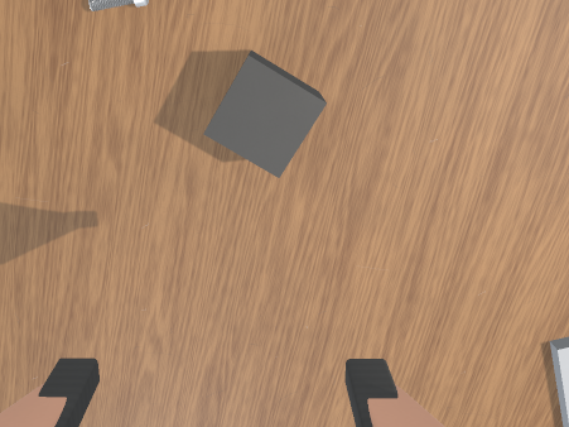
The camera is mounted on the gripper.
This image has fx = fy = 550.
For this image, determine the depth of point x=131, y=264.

28.4cm, roughly.

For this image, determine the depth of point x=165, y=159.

26.5cm, roughly.

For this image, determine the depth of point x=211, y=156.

26.5cm, roughly.

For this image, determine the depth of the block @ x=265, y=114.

22.2cm, roughly.

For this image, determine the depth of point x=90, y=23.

24.2cm, roughly.

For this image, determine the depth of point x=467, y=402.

31.8cm, roughly.

